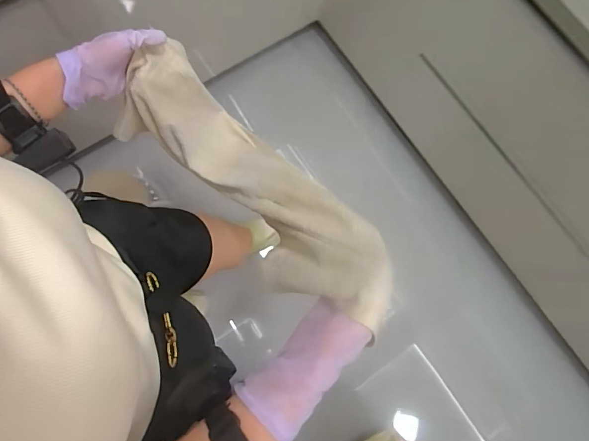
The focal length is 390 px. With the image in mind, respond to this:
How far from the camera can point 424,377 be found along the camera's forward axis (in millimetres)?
2700

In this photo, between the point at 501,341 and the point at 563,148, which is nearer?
the point at 563,148

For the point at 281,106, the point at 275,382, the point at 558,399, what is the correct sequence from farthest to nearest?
the point at 558,399 > the point at 281,106 > the point at 275,382

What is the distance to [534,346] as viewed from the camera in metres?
2.374

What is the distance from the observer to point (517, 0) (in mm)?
845

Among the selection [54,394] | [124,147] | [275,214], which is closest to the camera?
[54,394]

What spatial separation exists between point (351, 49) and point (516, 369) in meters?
2.052

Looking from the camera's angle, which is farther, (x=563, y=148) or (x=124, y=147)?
(x=124, y=147)

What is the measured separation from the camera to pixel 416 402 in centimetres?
264.7

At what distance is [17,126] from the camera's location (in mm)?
378

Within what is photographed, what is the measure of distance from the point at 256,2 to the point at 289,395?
1.329 m

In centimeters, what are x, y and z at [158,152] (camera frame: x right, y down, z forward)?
(-44.9, -22.4, 120.2)

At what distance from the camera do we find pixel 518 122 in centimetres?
110.6

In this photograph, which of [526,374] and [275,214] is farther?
[526,374]

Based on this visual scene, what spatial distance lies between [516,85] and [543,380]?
6.090 ft

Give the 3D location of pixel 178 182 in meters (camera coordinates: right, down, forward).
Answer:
(-0.390, -0.131, 1.244)

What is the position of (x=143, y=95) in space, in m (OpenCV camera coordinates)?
(-0.201, -0.166, 0.479)

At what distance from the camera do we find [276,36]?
1404mm

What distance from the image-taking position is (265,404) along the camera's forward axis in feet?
1.097

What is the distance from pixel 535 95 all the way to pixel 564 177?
247mm

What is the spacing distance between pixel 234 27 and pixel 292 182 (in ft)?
3.645

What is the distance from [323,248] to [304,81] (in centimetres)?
121.9

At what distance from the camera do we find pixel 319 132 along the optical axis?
64.86 inches
